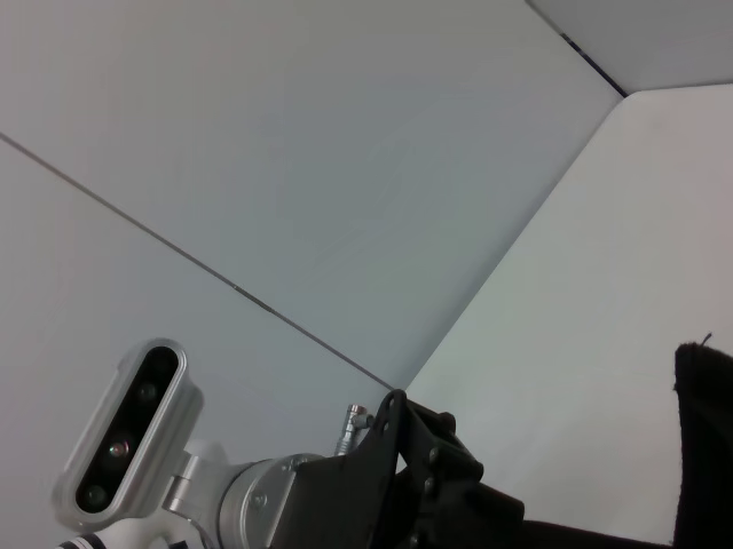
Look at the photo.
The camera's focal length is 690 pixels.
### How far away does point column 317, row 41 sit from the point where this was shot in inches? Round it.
Roughly 26 in.

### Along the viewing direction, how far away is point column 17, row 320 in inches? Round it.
Roughly 25 in.

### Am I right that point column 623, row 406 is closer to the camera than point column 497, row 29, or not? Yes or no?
Yes.

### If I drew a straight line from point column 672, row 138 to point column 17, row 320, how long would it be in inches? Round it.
Roughly 24 in.

